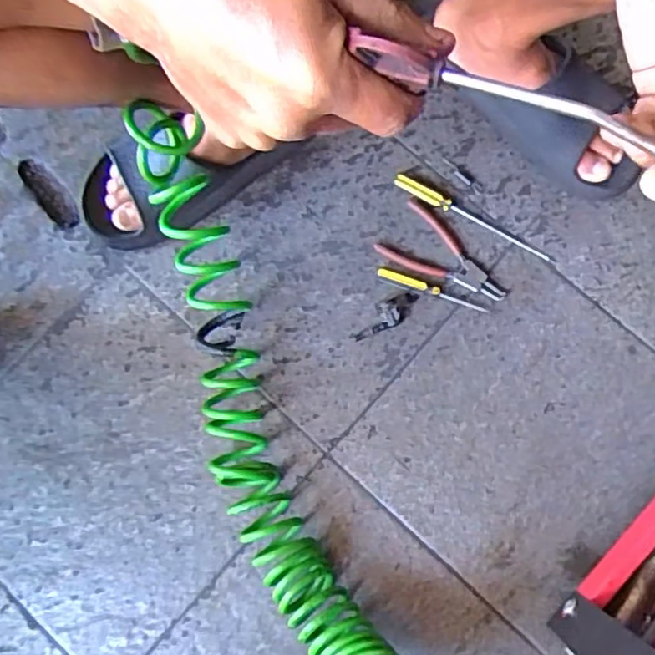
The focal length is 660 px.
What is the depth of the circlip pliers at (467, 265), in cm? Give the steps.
Opposite edges: (374, 244), (507, 294)
Physical size parallel to the image plane ≈ 14.8 cm
Size in pixels = √((507 − 374)² + (294 − 244)²) = 142 px
Depth = focal length × physical size / size in pixels = 660 × 14.8 / 142 = 68.8 cm
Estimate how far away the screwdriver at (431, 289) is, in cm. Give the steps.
Opposite edges: (376, 270), (488, 310)
Physical size parallel to the image plane ≈ 12.3 cm
Size in pixels = √((488 − 376)² + (310 − 270)²) = 119 px
Depth = focal length × physical size / size in pixels = 660 × 12.3 / 119 = 68.2 cm
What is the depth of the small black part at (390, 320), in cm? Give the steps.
Opposite edges: (355, 340), (418, 296)
Physical size parallel to the image plane ≈ 7.9 cm
Size in pixels = √((418 − 355)² + (340 − 296)²) = 77 px
Depth = focal length × physical size / size in pixels = 660 × 7.9 / 77 = 67.7 cm
